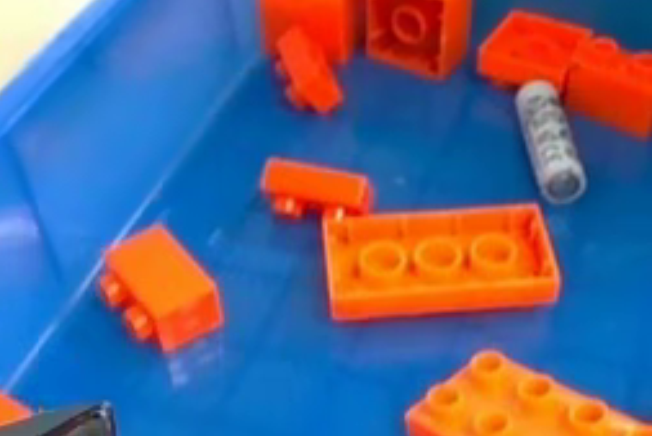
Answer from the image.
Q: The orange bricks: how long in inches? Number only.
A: 2.3
